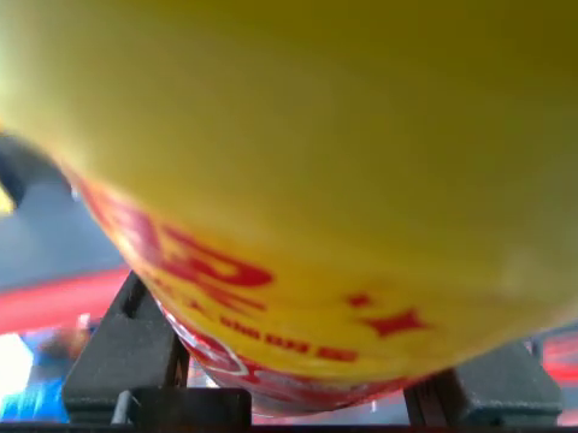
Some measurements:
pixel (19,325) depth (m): 0.301
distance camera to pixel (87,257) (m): 0.322
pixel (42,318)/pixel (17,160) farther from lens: pixel (17,160)
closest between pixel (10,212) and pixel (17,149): pixel (10,212)
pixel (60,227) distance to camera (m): 0.345
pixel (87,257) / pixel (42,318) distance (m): 0.059
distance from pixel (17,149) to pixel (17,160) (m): 0.021
